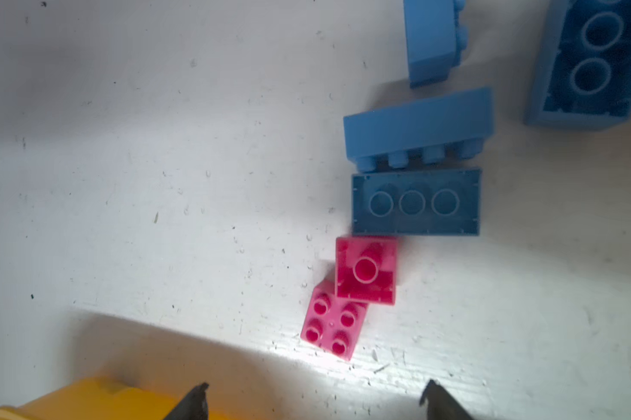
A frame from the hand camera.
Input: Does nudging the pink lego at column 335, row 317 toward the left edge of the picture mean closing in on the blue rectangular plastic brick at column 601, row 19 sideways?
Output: No
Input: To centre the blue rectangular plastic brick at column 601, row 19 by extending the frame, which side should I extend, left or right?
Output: Right
